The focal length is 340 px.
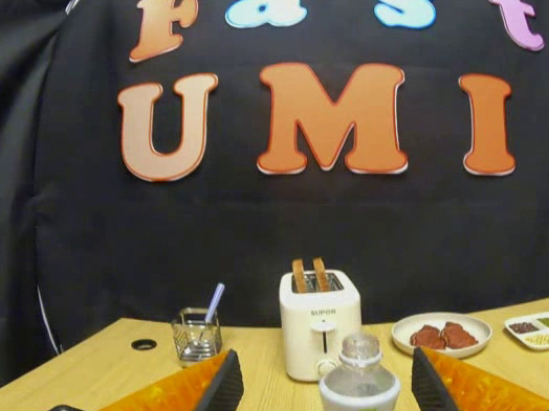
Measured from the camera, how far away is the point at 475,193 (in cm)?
70.0

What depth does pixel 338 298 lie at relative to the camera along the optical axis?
0.433 m

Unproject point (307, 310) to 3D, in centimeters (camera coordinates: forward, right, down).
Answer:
(42.1, 3.9, 15.4)

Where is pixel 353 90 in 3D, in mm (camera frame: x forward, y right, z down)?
(730, 173, -304)

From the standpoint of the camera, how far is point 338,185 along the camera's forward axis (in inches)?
28.99

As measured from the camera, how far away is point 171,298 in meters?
0.793

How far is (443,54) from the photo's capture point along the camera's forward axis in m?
0.706

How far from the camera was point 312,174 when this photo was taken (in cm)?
74.4

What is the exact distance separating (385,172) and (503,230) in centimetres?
34.3

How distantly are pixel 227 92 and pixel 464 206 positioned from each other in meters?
0.635

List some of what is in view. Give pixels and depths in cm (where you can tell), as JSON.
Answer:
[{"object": "white toaster", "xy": [321, 323], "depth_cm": 41.5}, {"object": "small sauce tray", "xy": [547, 330], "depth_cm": 40.8}, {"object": "wire holder", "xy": [197, 336]}]

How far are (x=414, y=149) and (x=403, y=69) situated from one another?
229 millimetres

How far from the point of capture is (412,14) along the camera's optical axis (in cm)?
71.7

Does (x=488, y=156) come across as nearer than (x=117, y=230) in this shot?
Yes

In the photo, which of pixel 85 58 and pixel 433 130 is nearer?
pixel 433 130

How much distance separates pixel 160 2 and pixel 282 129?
63.6 cm

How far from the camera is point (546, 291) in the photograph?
67.2 cm
